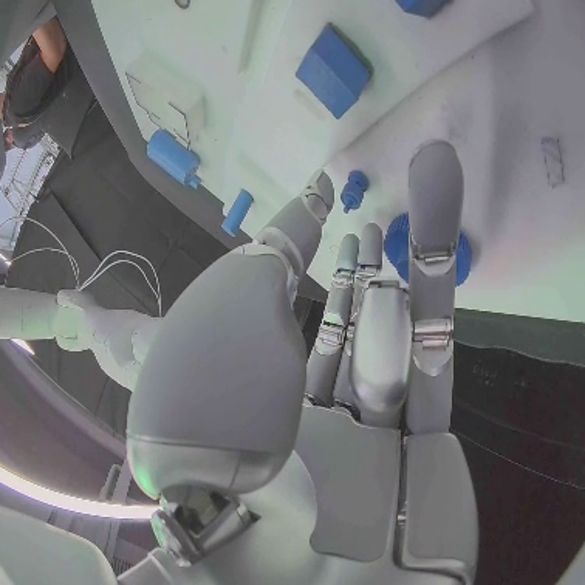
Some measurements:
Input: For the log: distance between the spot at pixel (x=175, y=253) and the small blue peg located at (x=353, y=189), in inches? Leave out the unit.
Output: 47.1
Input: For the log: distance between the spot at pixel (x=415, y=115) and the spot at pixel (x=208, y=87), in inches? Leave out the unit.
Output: 5.2
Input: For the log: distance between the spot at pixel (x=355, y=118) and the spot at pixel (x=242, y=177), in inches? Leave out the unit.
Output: 5.8
